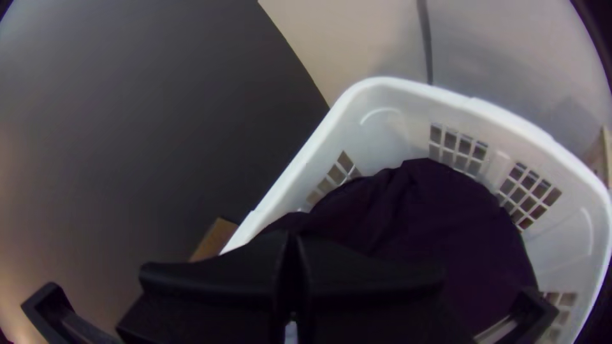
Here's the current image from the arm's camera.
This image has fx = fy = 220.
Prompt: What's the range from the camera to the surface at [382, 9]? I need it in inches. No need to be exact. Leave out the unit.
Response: 14

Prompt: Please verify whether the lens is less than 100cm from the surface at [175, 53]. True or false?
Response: True

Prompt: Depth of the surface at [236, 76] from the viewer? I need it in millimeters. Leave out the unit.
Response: 707

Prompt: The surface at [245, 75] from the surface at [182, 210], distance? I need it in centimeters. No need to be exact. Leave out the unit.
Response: 58

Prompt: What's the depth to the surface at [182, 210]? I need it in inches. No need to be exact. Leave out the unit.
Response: 32

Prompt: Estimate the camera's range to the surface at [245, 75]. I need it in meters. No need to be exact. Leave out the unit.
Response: 0.73

